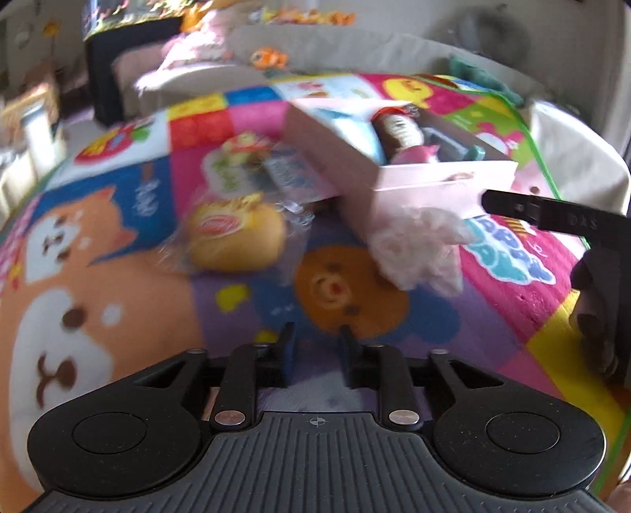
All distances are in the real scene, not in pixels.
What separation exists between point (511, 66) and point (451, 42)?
0.280m

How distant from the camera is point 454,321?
0.187 m

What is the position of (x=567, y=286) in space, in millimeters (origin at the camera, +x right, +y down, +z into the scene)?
(257, 26, 220)

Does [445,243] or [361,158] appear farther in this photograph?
[361,158]

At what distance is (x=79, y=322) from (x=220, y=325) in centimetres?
10.6

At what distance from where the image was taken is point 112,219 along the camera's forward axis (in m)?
0.230

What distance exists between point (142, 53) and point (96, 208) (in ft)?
6.517

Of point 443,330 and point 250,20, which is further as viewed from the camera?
point 250,20

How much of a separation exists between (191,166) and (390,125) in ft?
0.756

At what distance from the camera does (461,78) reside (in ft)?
2.640

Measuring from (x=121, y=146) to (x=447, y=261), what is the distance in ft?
1.402

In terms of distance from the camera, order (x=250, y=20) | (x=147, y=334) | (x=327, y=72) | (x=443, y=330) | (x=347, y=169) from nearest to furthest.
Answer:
(x=147, y=334)
(x=443, y=330)
(x=347, y=169)
(x=327, y=72)
(x=250, y=20)

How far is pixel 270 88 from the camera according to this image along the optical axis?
47.0 cm

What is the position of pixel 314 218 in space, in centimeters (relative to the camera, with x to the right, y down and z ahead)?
(-0.2, -3.7, 25.5)

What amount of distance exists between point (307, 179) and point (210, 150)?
17.2 centimetres

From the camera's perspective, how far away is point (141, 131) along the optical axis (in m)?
0.359

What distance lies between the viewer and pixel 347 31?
1054mm

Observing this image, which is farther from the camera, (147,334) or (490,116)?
(490,116)

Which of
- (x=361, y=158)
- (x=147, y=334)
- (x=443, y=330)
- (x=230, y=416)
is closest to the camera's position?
(x=230, y=416)

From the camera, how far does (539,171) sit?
0.372 m

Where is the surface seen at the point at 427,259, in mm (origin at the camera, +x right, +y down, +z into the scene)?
(70, -1, 178)

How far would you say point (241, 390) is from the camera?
0.071 m

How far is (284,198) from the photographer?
9.13 inches
